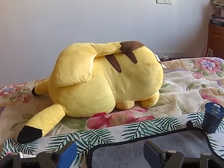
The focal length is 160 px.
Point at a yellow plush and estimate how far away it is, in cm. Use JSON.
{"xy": [107, 78], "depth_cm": 47.8}
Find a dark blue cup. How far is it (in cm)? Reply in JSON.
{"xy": [213, 118], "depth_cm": 34.7}
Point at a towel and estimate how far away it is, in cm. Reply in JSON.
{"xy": [127, 164], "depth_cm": 31.8}
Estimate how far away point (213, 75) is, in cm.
69.8
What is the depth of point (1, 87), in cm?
69.2
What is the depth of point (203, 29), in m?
1.385
